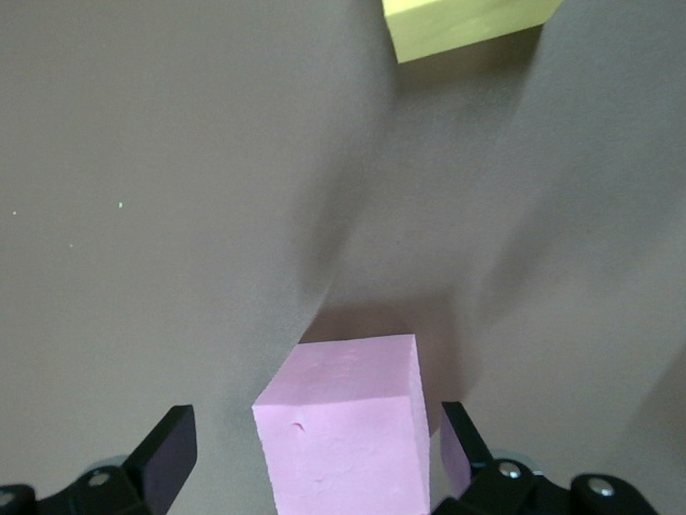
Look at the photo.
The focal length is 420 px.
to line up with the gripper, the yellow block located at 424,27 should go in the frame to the left.
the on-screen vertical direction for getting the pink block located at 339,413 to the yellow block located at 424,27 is up
